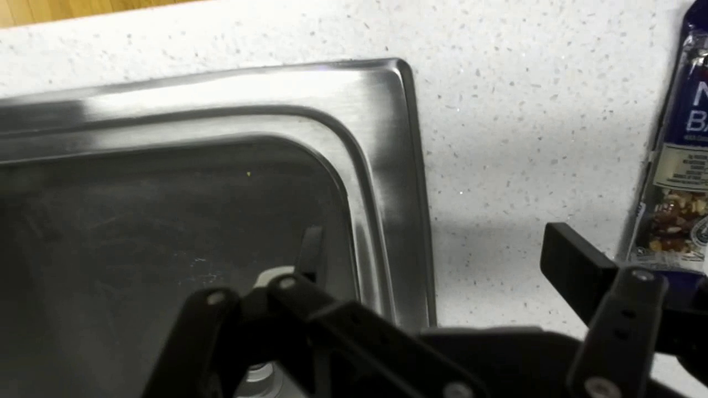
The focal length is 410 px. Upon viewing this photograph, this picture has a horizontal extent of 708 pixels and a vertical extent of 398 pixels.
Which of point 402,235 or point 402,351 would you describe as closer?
point 402,351

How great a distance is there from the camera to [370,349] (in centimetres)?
8.4

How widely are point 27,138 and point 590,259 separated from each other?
31.1 centimetres

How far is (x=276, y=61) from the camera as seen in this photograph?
224 mm

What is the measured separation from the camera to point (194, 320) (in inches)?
3.93

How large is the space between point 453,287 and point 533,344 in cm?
17.5

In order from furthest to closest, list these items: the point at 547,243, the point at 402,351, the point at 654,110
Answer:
the point at 654,110, the point at 547,243, the point at 402,351

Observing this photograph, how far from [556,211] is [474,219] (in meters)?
0.048

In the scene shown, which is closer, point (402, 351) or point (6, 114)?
point (402, 351)

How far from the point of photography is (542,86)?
216 mm

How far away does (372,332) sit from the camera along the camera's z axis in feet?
0.292

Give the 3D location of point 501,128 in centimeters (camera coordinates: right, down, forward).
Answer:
(8.1, -4.0, 22.7)

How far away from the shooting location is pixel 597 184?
23.3 cm

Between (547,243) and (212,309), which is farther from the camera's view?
(547,243)

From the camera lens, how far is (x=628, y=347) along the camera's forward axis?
0.083 meters

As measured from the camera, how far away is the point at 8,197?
0.289m

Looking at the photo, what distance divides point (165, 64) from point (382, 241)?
0.164 m

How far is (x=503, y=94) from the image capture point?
0.720 ft

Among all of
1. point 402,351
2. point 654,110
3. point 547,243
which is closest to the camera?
point 402,351

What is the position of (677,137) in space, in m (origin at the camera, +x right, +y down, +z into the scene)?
(0.168, -0.033, 0.214)

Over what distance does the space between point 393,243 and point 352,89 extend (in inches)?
3.85

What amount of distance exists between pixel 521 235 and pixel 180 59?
22.5 centimetres

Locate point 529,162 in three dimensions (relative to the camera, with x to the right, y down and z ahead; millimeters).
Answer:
(98, -22, 232)
